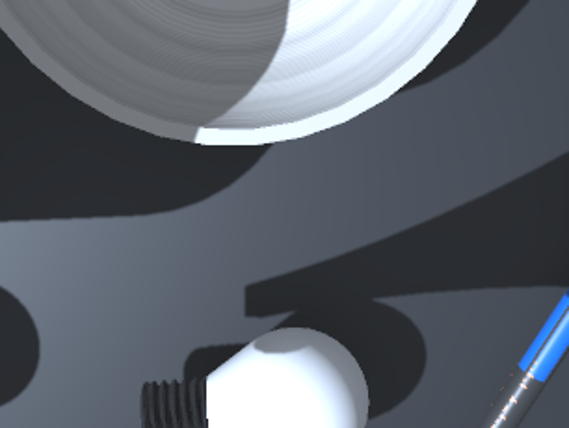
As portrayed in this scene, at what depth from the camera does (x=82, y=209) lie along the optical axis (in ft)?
0.62

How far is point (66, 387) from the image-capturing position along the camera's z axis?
0.20 metres

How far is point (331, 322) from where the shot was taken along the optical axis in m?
0.20

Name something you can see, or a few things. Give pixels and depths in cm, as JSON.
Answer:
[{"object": "pen", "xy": [499, 423], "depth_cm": 19.8}, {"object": "bulb", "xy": [268, 404], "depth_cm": 17.0}]

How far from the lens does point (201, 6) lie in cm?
17.6
